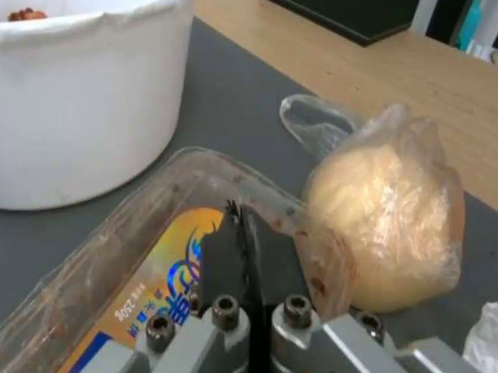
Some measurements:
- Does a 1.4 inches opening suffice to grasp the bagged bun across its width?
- no
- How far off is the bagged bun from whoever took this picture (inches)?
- 6.3 inches
